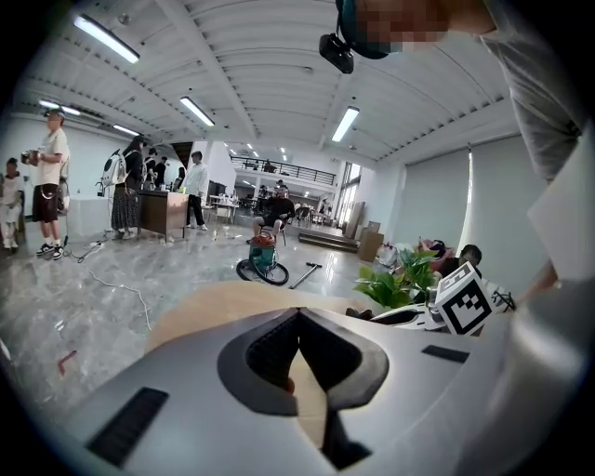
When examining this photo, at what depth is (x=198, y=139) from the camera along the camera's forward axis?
11.551 ft

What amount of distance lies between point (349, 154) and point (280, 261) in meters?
3.75

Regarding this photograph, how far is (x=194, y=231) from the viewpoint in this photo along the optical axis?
260.5 centimetres

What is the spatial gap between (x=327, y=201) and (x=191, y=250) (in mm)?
4640

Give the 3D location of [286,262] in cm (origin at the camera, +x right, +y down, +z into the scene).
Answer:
(-14.0, 34.4, 211.7)

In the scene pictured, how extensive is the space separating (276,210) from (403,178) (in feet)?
10.55

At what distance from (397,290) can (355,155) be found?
14.765ft

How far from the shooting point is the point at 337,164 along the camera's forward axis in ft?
15.40

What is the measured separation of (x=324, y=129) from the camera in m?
2.65

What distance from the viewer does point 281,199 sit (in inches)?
107.67

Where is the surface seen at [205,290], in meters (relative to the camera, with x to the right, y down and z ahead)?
(-0.319, 0.179, 0.434)

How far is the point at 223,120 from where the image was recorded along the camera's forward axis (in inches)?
112.43

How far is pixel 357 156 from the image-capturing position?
3681 mm

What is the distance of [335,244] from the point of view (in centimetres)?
386.4

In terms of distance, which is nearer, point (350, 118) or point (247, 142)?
point (350, 118)

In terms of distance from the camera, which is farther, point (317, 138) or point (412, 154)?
point (317, 138)
